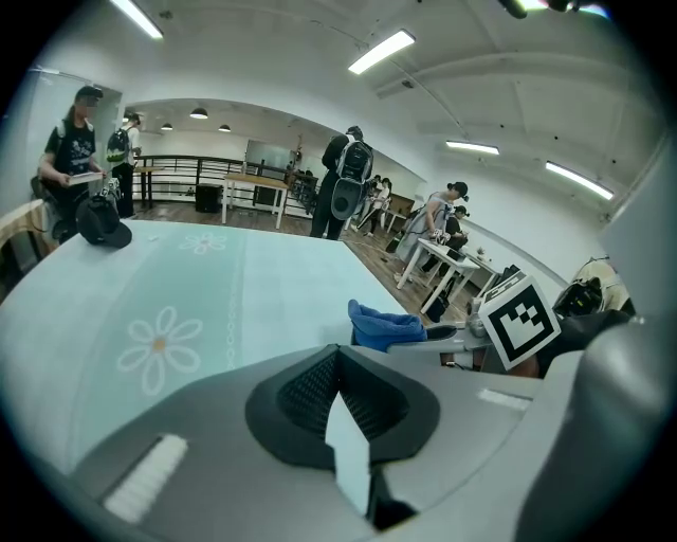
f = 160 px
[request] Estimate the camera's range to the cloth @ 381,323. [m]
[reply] 0.195
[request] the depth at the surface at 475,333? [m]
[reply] 0.130
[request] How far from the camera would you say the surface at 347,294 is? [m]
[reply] 0.428
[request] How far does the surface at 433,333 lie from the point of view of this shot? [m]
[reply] 0.194
